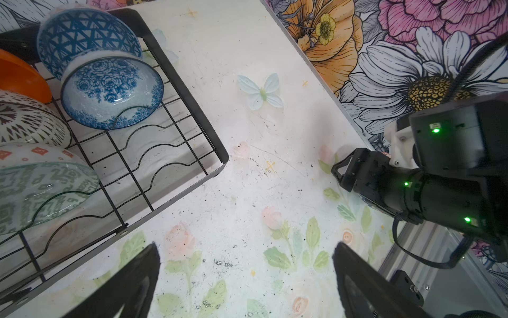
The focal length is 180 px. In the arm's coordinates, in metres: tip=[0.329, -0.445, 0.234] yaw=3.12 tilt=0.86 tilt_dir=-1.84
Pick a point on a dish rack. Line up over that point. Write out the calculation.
Dish rack: at (154, 159)
Going straight down, the gripper lands at: (209, 235)
Error right in the picture ~ -0.097 m
Error up in the picture ~ 0.110 m
Picture right, in the arm's axes = (cos(yaw), sin(yaw)) = (cos(3.12), sin(3.12)) = (-1.000, 0.022)
Picture up, in the arm's axes = (-sin(yaw), cos(yaw)) = (-0.022, -1.000)
Move = error right * picture right + error up * picture up = -0.097 * (-1.000, 0.022) + 0.110 * (-0.022, -1.000) = (0.095, -0.112) m
Target = tip + move = (0.329, -0.445) + (0.095, -0.112) = (0.424, -0.557) m
Length of the move = sqrt(0.095**2 + (-0.112)**2) = 0.147 m
Lined up before the move (within 0.02 m)? 0.147 >= 0.02, so no
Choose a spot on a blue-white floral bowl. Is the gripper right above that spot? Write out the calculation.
Blue-white floral bowl: at (113, 89)
Going straight down, the gripper lands at: (209, 235)
Error right in the picture ~ -0.162 m
Error up in the picture ~ 0.199 m
Picture right, in the arm's axes = (cos(yaw), sin(yaw)) = (cos(3.12), sin(3.12)) = (-1.000, 0.022)
Picture up, in the arm's axes = (-sin(yaw), cos(yaw)) = (-0.022, -1.000)
Move = error right * picture right + error up * picture up = -0.162 * (-1.000, 0.022) + 0.199 * (-0.022, -1.000) = (0.158, -0.203) m
Target = tip + move = (0.329, -0.445) + (0.158, -0.203) = (0.487, -0.648) m
Length of the move = sqrt(0.158**2 + (-0.203)**2) = 0.257 m
Lined up (within 0.02 m)? 0.257 >= 0.02, so no
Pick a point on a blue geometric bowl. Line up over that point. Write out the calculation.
Blue geometric bowl: at (78, 30)
Going straight down, the gripper lands at: (209, 235)
Error right in the picture ~ -0.180 m
Error up in the picture ~ 0.220 m
Picture right, in the arm's axes = (cos(yaw), sin(yaw)) = (cos(3.12), sin(3.12)) = (-1.000, 0.022)
Picture up, in the arm's axes = (-sin(yaw), cos(yaw)) = (-0.022, -1.000)
Move = error right * picture right + error up * picture up = -0.180 * (-1.000, 0.022) + 0.220 * (-0.022, -1.000) = (0.175, -0.224) m
Target = tip + move = (0.329, -0.445) + (0.175, -0.224) = (0.504, -0.669) m
Length of the move = sqrt(0.175**2 + (-0.224)**2) = 0.284 m
Lined up before the move (within 0.02 m)? 0.284 >= 0.02, so no
